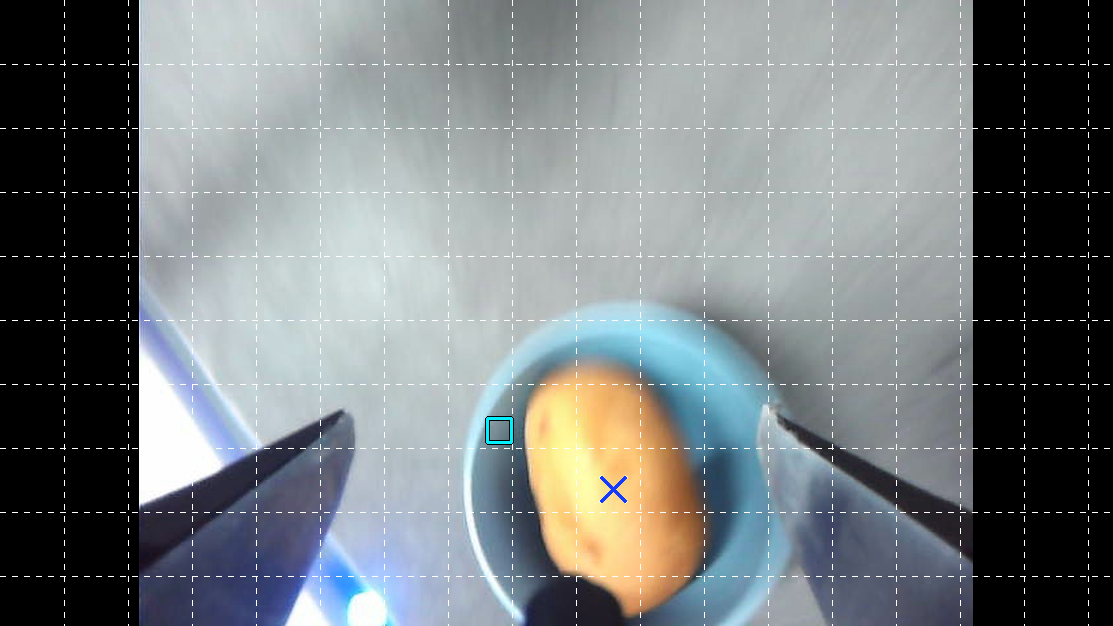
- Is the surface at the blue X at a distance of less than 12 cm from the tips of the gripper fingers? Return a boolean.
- true
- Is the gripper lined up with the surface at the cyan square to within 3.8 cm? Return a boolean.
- false
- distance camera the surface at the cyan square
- 23.8 cm
